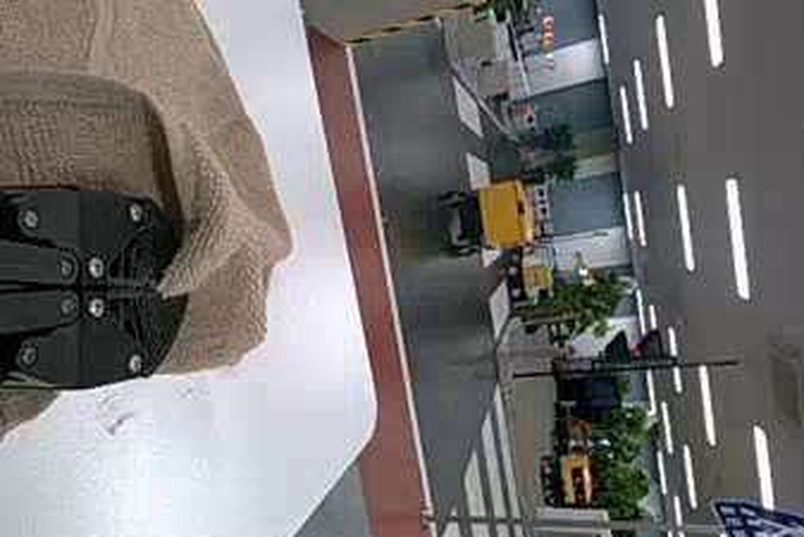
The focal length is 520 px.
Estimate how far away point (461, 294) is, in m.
5.141
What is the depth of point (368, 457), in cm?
254.5
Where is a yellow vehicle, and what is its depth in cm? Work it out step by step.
Position in the image: (492, 211)
Opposite edges: (483, 188), (493, 247)
Apparent size = √((493 − 483)² + (247 − 188)²) = 60 px
Real size ≈ 53.7 cm
Distance from the camera = focal length × real size ÷ apparent size = 520 × 53.7 ÷ 60 = 465.4 cm
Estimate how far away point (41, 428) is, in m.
0.222
